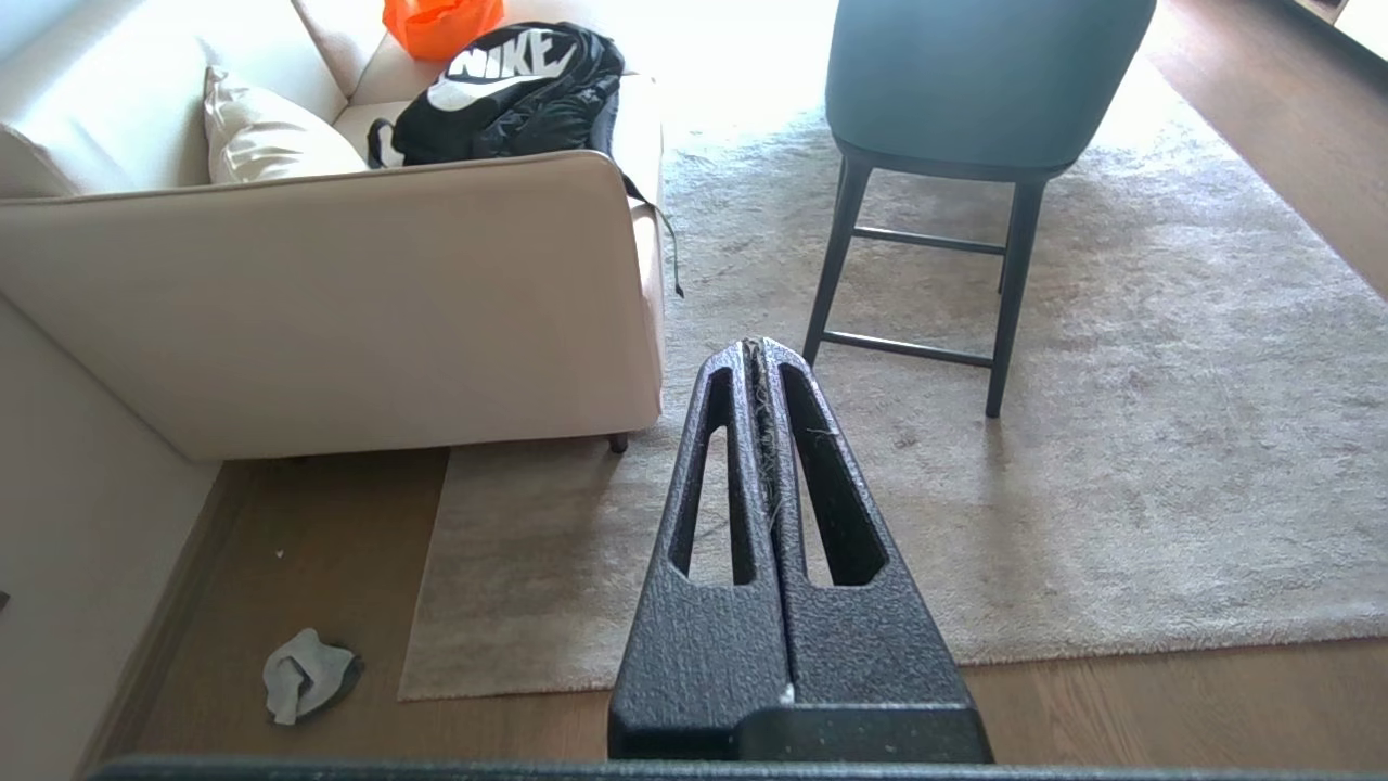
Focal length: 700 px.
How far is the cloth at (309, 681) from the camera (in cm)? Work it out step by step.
Actual size: about 11.8 cm
Opposite edges: (282, 645), (328, 706)
Size in the image = sqrt((328 - 282)^2 + (706 - 645)^2) = 76 px
Distance from the camera = focal length * actual size / size in the image = 700 * 11.8 / 76 = 108.7 cm
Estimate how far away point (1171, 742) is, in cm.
98.5
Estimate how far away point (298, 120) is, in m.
1.109
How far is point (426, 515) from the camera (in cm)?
129.8
